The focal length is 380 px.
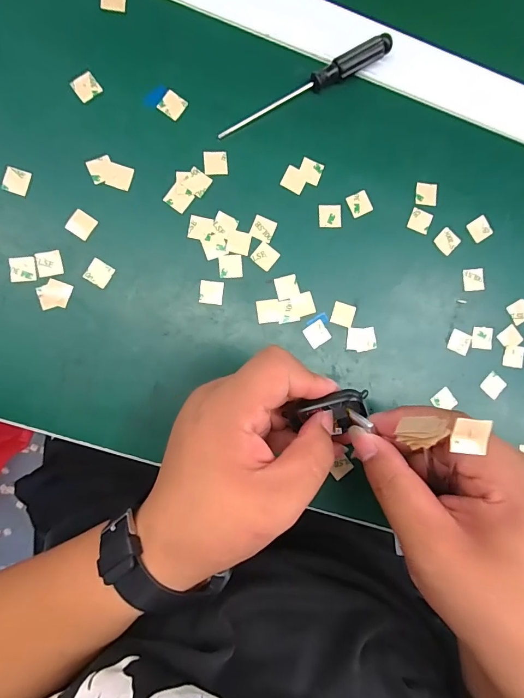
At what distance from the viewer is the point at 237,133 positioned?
257 mm

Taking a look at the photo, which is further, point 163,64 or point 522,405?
point 522,405

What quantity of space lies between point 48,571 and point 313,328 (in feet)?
0.75

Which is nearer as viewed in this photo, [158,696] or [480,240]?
[158,696]

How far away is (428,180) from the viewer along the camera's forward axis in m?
0.27

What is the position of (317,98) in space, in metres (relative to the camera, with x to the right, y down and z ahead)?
(0.038, -0.172, 0.260)

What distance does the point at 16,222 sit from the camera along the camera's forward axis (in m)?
0.24

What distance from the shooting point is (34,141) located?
24.3cm

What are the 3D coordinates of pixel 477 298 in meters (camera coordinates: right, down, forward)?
(0.156, -0.037, 0.275)

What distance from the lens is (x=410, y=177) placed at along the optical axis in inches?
10.64

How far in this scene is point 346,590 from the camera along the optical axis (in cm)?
25.8

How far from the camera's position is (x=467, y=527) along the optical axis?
0.17 metres

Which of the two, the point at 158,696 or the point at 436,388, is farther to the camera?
the point at 436,388

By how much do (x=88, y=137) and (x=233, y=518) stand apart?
0.817 ft

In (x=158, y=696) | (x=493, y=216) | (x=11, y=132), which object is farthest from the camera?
(x=493, y=216)

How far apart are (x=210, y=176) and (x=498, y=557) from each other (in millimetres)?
264

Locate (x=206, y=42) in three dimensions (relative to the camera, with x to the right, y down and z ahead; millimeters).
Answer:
(-37, -206, 254)

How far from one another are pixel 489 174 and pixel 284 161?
0.15 m

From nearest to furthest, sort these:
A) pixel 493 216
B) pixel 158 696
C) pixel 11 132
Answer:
pixel 158 696, pixel 11 132, pixel 493 216

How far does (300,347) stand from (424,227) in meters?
0.12

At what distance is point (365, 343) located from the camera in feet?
0.87

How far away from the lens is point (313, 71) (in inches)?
10.07

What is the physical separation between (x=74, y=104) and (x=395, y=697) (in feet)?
1.35
